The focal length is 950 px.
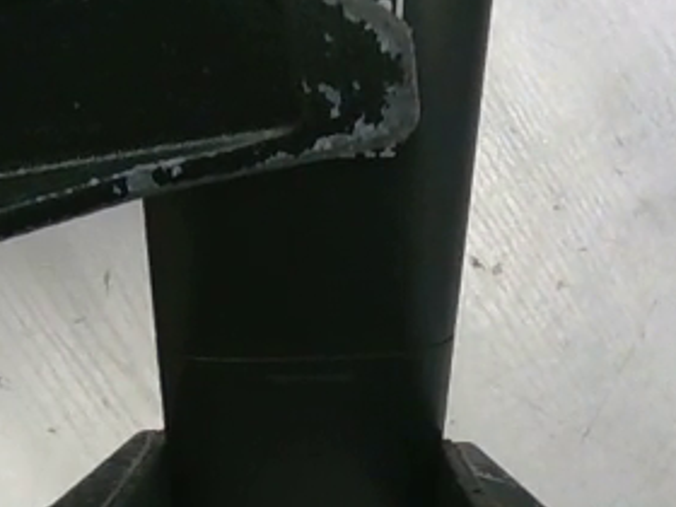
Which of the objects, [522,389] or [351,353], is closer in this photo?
[351,353]

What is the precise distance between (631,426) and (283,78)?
21.9 cm

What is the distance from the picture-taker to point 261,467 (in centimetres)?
13.2

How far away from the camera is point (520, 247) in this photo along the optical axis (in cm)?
28.7

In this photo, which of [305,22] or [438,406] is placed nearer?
[305,22]

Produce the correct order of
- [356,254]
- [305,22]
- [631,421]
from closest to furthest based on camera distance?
[305,22], [356,254], [631,421]

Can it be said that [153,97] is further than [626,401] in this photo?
No

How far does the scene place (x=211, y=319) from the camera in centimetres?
12.3

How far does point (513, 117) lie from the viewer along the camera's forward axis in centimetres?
28.9

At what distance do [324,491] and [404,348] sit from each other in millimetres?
25

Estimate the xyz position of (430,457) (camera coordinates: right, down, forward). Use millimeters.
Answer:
(14, 30, 138)

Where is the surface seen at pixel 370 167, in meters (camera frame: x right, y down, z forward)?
(0.004, -0.010, 0.115)

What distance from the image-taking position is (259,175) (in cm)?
11.5

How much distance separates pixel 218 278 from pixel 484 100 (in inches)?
7.29

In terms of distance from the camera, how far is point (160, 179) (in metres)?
0.098

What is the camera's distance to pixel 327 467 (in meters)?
0.133

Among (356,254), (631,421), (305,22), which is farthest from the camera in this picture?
(631,421)

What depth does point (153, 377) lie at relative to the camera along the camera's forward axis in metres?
0.291

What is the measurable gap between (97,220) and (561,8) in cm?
15.3

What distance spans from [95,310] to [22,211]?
0.202m

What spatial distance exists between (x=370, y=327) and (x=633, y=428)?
184mm

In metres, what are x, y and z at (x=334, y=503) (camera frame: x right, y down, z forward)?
(-0.001, 0.036, 0.135)

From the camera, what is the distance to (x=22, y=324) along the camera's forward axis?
294 mm
